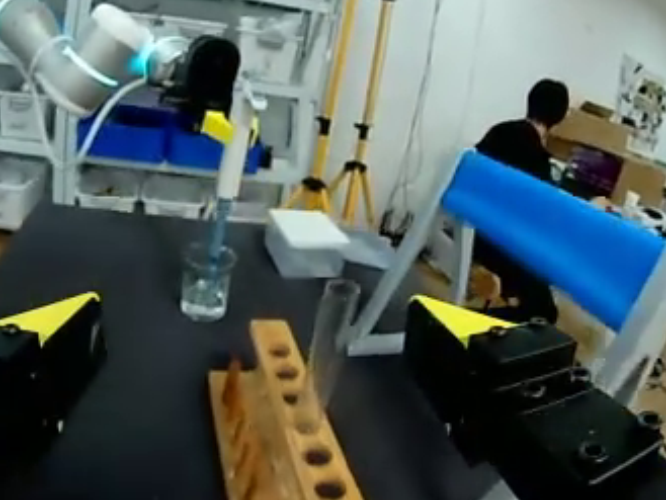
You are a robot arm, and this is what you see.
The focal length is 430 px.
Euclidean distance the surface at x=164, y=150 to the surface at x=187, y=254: 4.8 ft
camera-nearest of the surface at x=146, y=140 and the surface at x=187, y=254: the surface at x=187, y=254
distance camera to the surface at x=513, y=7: 8.5 ft
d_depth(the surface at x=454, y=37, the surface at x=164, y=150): 2.5 ft
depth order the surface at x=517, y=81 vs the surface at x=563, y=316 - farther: the surface at x=517, y=81
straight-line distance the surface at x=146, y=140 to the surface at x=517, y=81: 8.7 ft
